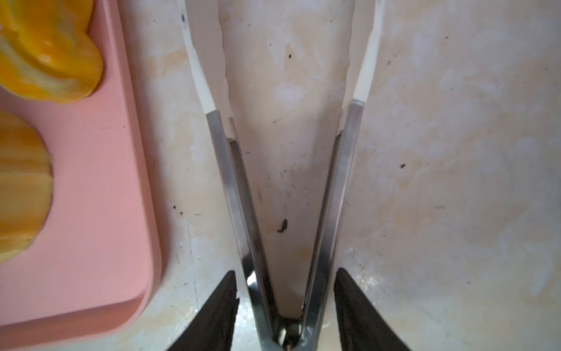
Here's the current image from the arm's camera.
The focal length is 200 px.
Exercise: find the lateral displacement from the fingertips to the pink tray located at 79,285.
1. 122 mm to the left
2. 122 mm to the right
1
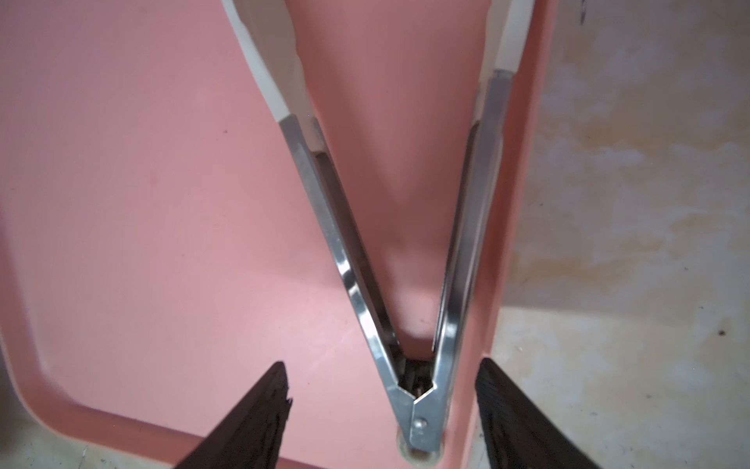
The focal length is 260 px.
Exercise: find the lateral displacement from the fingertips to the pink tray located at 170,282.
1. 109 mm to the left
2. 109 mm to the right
1
